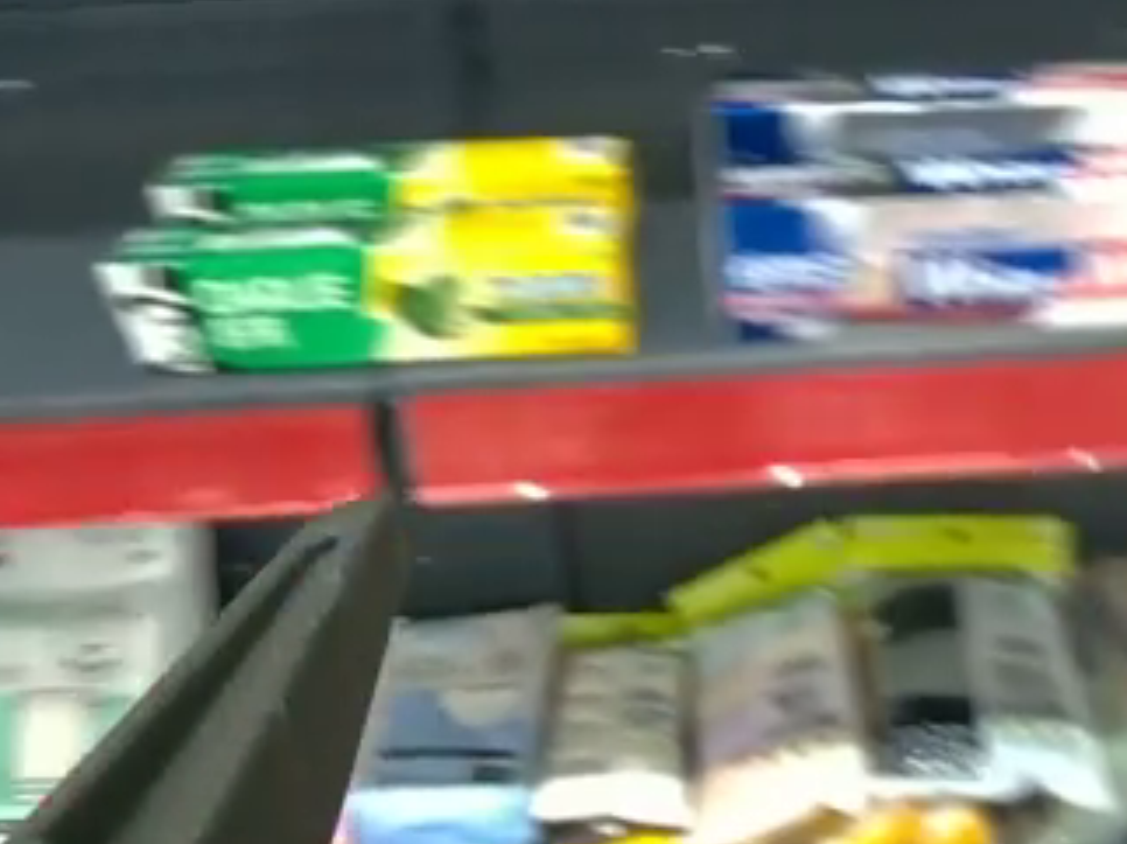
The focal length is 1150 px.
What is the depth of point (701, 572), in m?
0.885
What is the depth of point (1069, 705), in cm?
72.7
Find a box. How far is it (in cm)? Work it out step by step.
Pixel: (257, 187)
Opposite edges: (148, 196), (627, 169)
Size in pixels = √((627 - 148)² + (196 - 169)²) = 480 px
True size ≈ 19.7 cm
Depth = focal length · true size / size in pixels = 1150 · 19.7 / 480 = 47.2 cm
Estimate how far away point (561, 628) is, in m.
0.880
